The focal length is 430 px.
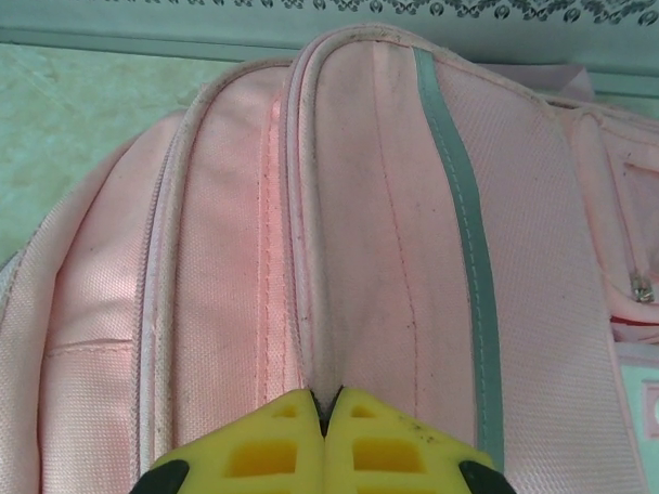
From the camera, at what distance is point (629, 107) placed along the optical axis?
38.8cm

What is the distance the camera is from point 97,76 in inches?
20.74

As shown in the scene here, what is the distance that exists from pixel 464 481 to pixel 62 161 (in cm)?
56.1

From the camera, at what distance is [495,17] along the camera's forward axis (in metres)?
0.401

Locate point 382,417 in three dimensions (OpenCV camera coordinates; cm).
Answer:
(0.9, 3.1, 7.6)

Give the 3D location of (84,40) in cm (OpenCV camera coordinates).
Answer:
(-32.3, -27.1, 55.3)

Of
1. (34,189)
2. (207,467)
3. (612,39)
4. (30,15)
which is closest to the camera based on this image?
(207,467)

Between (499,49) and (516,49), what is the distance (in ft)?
0.053

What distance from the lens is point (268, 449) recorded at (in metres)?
0.070

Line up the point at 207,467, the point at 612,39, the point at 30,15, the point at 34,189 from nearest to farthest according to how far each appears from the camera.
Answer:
the point at 207,467
the point at 612,39
the point at 34,189
the point at 30,15

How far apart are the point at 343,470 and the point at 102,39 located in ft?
2.111

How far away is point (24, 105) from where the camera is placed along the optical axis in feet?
1.753

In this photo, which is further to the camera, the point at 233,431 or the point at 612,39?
the point at 612,39

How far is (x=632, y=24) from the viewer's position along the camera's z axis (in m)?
0.373

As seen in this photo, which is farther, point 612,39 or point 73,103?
point 73,103

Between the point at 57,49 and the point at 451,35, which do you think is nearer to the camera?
the point at 451,35

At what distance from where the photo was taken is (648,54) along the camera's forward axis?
393 mm

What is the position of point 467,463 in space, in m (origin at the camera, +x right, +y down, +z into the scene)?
(0.020, 0.032, 0.062)

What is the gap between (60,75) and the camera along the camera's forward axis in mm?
540

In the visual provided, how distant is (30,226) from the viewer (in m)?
0.469

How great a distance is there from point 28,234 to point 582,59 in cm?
60.6

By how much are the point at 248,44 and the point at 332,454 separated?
0.523 m

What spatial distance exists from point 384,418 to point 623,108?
43.5cm
